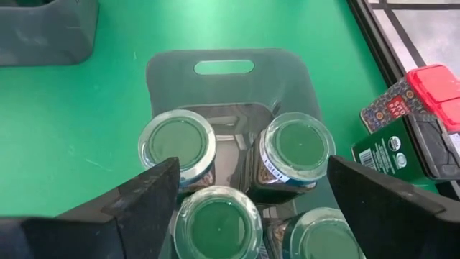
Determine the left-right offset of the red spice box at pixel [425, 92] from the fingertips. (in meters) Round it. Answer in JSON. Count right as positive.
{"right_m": 0.17}
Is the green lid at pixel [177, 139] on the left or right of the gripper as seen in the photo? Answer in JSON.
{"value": "left"}
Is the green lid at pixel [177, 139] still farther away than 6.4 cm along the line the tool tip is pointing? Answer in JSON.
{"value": false}
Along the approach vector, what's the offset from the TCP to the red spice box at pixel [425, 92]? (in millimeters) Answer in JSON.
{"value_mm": 115}
